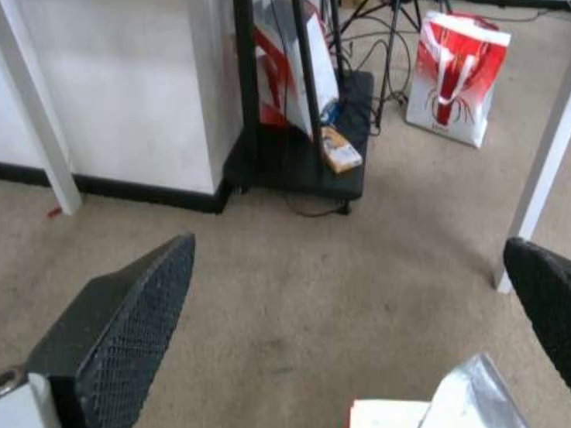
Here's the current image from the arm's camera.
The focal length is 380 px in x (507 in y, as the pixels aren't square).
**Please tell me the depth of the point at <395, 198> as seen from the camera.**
115.7 centimeters.

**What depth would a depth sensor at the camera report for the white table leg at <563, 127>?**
67.1 centimeters.

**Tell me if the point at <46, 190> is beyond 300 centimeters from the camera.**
Nope.

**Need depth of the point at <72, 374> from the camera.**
6.9 centimeters.

